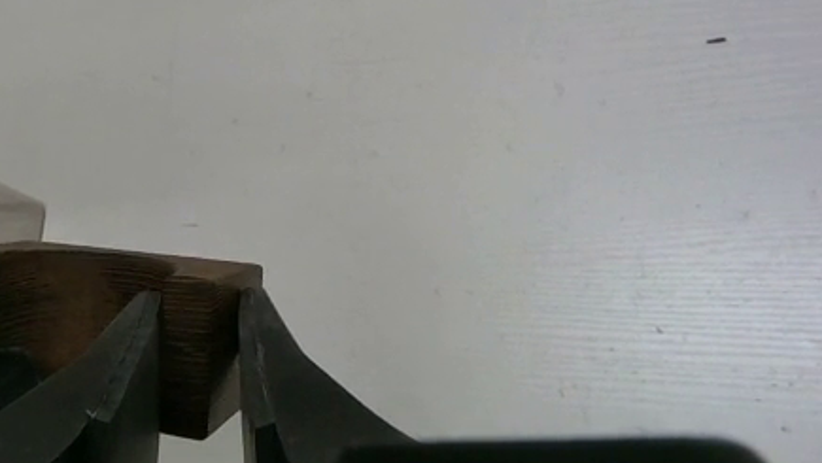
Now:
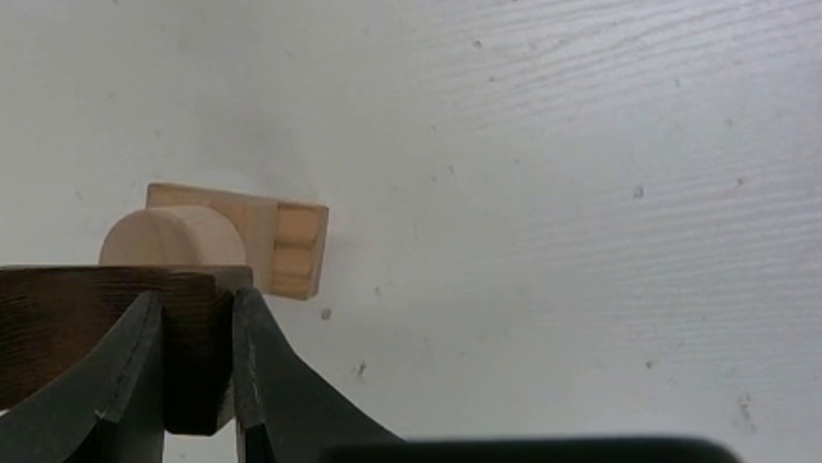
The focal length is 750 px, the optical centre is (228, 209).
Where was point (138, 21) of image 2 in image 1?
hidden
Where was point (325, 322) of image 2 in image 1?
out of view
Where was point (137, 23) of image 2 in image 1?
hidden
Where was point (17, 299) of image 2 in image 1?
moved
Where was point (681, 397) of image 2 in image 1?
out of view
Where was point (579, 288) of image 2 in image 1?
out of view
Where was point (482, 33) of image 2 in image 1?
out of view
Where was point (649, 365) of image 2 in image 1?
out of view
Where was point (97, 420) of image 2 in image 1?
on the gripper
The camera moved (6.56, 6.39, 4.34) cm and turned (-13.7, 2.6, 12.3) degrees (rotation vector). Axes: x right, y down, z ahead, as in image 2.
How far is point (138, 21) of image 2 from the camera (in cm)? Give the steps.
In image 1: hidden, so can't triangulate
Estimated depth ≈ 34.7 cm
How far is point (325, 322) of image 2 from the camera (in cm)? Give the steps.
In image 1: out of view, so can't triangulate
Estimated depth ≈ 32.1 cm
